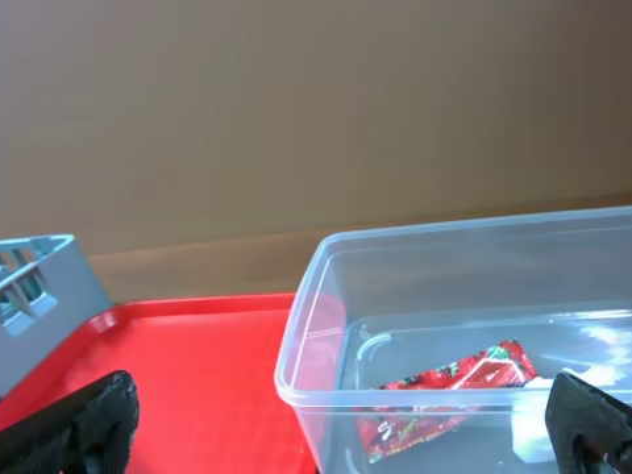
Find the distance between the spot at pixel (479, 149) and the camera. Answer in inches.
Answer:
22.2 in
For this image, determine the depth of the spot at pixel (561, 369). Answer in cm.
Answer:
32.1 cm
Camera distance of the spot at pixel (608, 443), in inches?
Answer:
2.8 in
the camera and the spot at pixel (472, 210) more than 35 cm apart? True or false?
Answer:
true
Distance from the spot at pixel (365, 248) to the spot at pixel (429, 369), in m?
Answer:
0.112 m
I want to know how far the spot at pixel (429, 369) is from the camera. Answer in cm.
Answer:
34.3 cm
